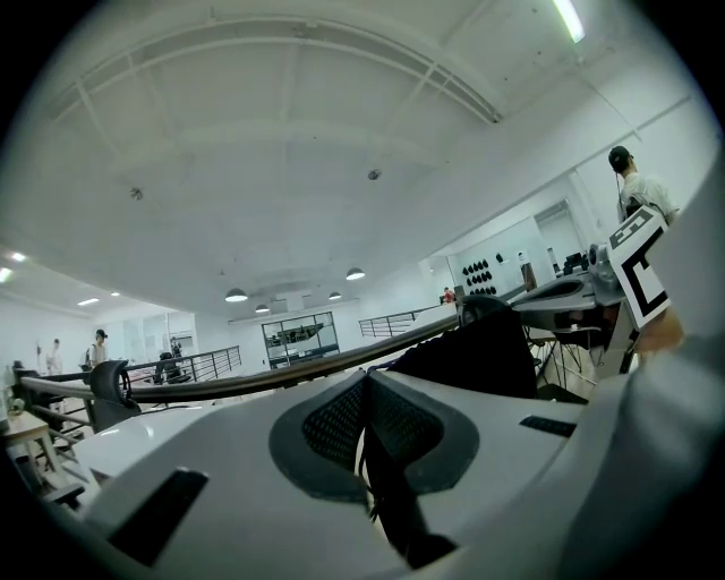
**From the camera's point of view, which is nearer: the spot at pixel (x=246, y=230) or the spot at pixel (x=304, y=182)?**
The spot at pixel (x=304, y=182) is closer to the camera.

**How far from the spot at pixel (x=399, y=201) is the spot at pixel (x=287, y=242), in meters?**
That's roughly 2.71 m.

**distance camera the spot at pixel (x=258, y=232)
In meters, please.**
Somewhere near 3.10 m.

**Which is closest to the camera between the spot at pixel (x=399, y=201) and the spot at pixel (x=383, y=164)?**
The spot at pixel (x=383, y=164), I think.

